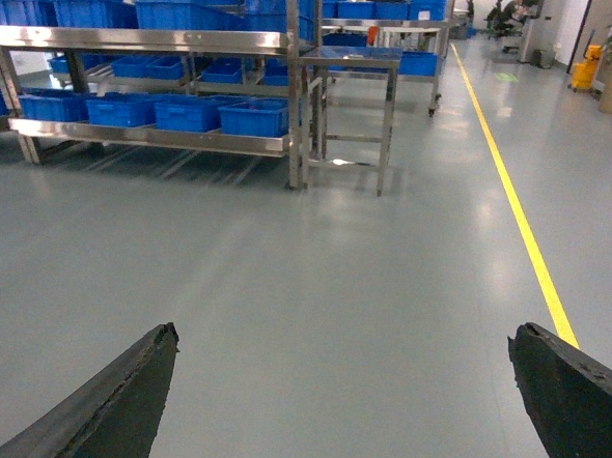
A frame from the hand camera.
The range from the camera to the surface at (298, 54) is 2.2m.
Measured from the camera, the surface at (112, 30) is 2.2m away.
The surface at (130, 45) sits 2.3m from the camera.
